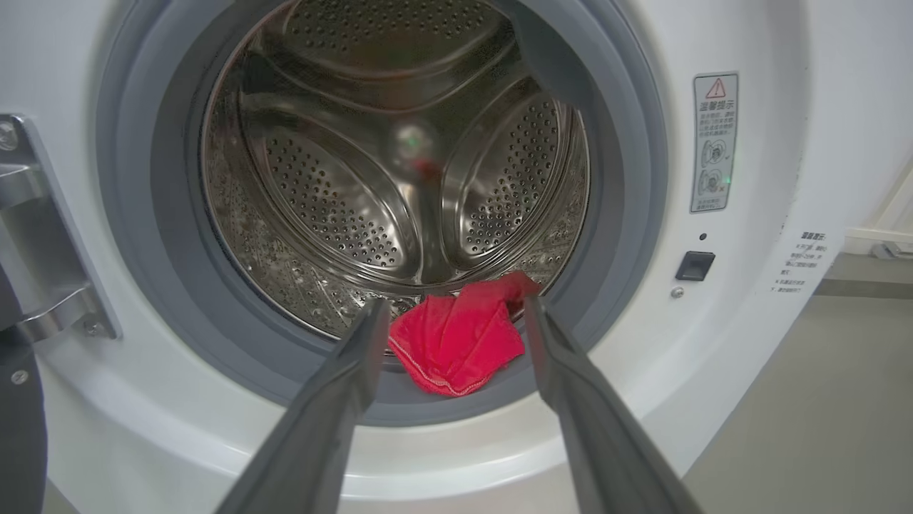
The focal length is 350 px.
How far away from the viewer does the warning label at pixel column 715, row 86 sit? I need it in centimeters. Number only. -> 18.3
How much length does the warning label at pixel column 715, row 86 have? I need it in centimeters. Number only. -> 8.1
